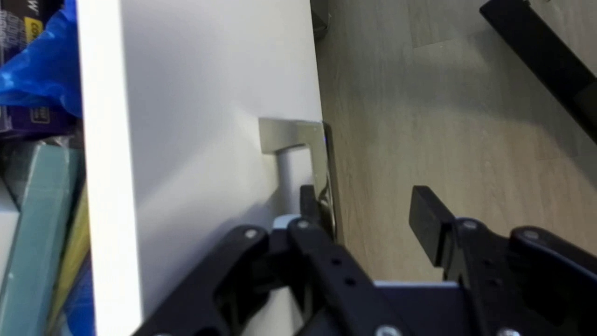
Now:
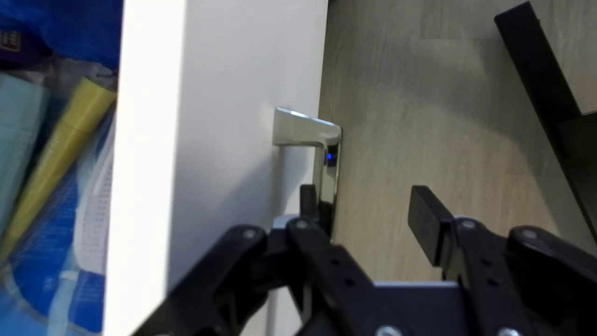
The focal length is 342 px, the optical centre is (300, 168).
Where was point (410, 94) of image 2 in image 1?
[416, 103]
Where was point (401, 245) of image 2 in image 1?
hidden
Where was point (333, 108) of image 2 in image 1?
[344, 133]
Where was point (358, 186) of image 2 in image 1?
[384, 204]
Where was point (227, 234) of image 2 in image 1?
on the gripper
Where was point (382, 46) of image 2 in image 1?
[378, 64]
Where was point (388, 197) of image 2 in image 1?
hidden
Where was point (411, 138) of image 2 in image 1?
[427, 145]
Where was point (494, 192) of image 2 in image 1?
[529, 182]
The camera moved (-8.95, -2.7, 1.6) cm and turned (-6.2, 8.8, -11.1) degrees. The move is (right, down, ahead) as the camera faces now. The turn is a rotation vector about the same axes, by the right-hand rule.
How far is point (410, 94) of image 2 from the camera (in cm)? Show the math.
Match in image 1: (416, 103)
Lens distortion: small
Without the rotation = (416, 103) rotated by (6.2, -8.8, 11.1) degrees = (376, 86)
Disparity in x = 376 - 410 = -34 px
Pixels from centre = 376 - 300 = 76 px
Depth = (focal length * move right - pixels from centre * move ahead) / disparity = (342 * (-8.95) - 76 * 1.6) / (-34) = (-3060.9 - 121.6) / (-34) = -3182.5 / (-34) = 93.6 cm
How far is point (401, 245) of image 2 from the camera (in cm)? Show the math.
Match in image 1: hidden, so can't triangulate
Depth by eye ~ 92.3 cm
